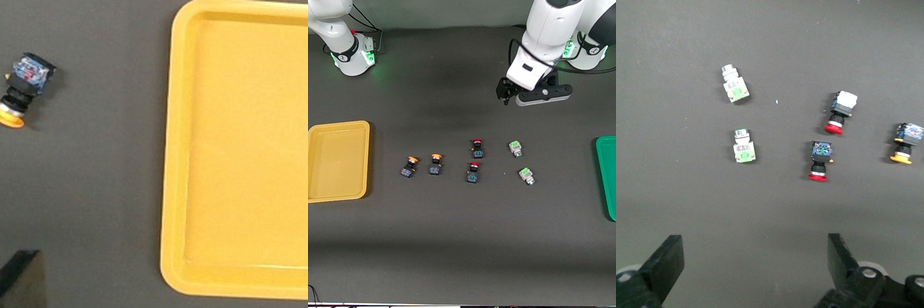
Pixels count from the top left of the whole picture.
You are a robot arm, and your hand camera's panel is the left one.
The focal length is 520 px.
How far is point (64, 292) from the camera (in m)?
0.61
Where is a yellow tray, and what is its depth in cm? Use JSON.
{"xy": [288, 152], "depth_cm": 59.6}
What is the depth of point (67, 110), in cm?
58.9
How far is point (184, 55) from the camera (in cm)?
55.6
